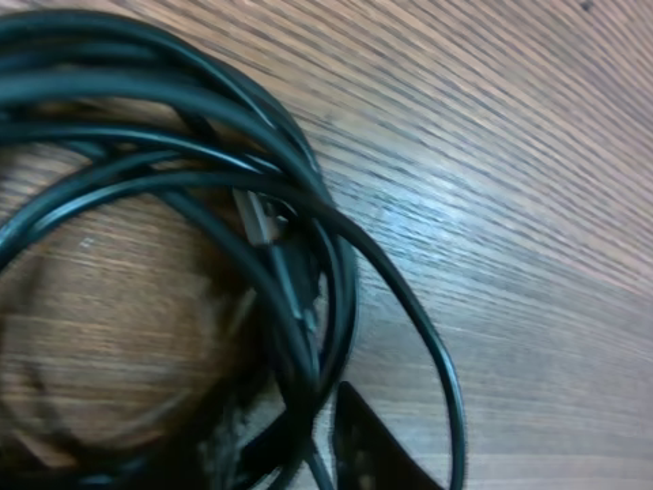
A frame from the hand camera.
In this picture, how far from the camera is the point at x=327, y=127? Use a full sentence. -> The point at x=327, y=127 has a depth from the camera of 4.0 in.
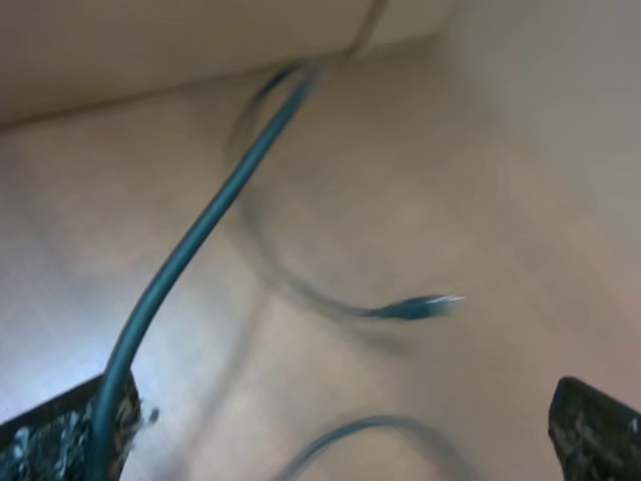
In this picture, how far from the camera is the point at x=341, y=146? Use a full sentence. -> The point at x=341, y=146 has a depth from the camera of 13.1 in.
